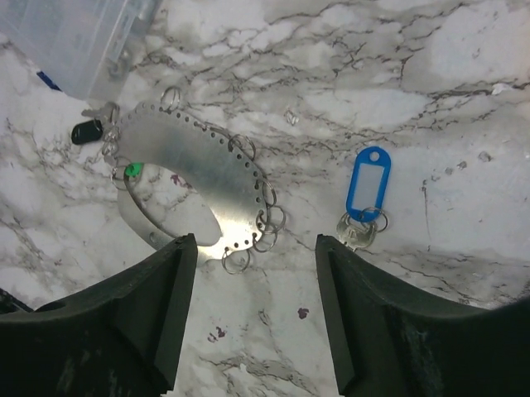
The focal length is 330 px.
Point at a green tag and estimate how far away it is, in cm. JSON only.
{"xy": [133, 169], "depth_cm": 29.6}
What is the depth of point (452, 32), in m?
0.184
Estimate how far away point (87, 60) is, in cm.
26.3
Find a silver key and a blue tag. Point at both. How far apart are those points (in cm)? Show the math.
Silver key: pixel (356, 237), depth ≈ 21.5 cm
Blue tag: pixel (373, 161), depth ≈ 20.6 cm
Difference in the image plane ≈ 5.0 cm
Depth difference = 21.5 - 20.6 = 0.9 cm
Total distance = √(difference in the image plane² + depth difference²) = √(5.0² + 0.9²) = 5.1 cm
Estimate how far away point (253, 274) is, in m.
0.253
